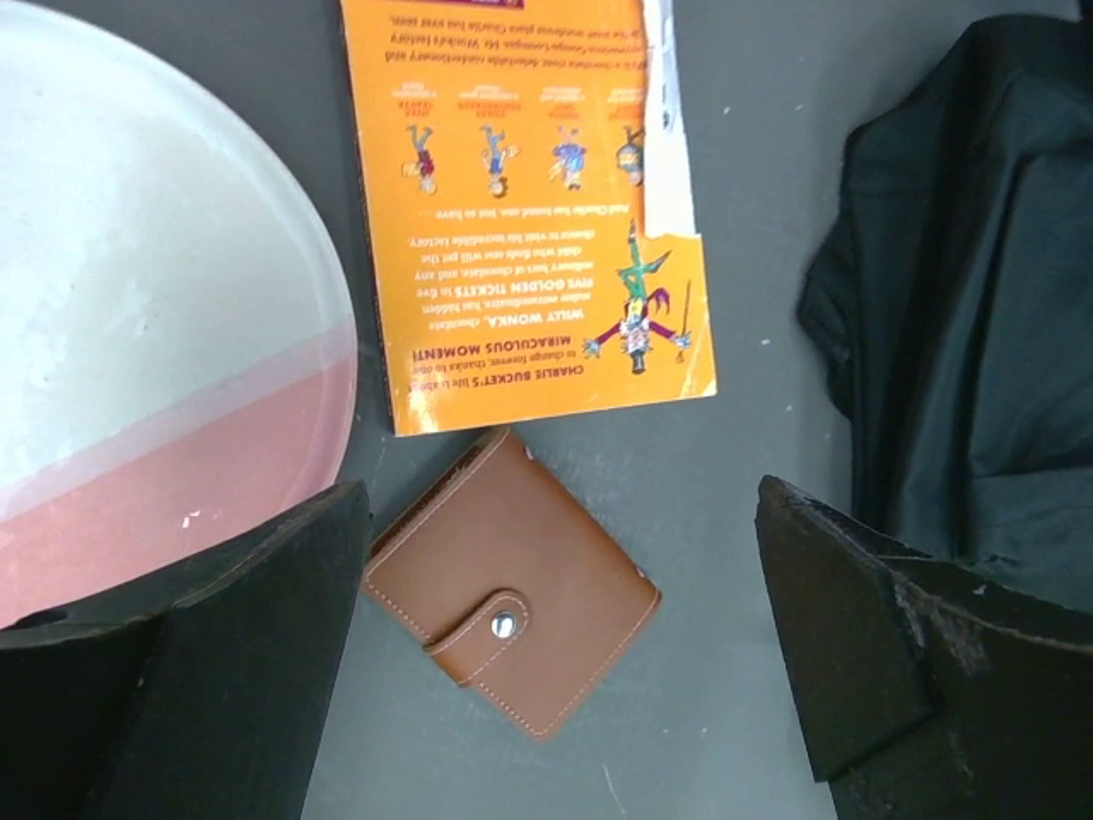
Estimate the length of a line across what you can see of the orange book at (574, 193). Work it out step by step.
Actual size: about 12.6 cm
Endpoints: (368, 219), (690, 179)
Size in the image = sqrt((690 - 368)^2 + (219 - 179)^2) = 324 px
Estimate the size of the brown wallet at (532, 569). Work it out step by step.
Actual size: about 8.1 cm
Endpoints: (436, 664), (589, 514)
Size in the image = sqrt((589 - 436)^2 + (664 - 514)^2) = 214 px
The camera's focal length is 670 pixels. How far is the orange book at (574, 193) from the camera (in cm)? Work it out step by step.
Distance = focal length * actual size / size in the image = 670 * 12.6 / 324 = 26.1 cm
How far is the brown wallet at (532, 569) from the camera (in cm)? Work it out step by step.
Distance = focal length * actual size / size in the image = 670 * 8.1 / 214 = 25.4 cm
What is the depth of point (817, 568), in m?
0.112
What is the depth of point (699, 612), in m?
0.306
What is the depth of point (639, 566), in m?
0.293
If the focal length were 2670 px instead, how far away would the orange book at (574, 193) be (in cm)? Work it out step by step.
Distance = focal length * actual size / size in the image = 2670 * 12.6 / 324 = 103.8 cm
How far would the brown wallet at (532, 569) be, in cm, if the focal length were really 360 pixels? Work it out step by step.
Distance = focal length * actual size / size in the image = 360 * 8.1 / 214 = 13.6 cm
